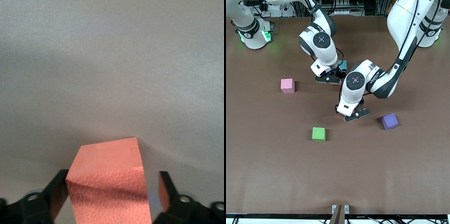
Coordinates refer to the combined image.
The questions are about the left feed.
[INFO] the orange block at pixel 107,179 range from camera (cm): 12.9
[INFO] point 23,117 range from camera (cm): 19.1
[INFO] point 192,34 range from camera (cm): 16.5
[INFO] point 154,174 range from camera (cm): 19.5
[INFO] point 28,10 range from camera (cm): 17.0
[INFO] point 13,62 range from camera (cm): 18.0
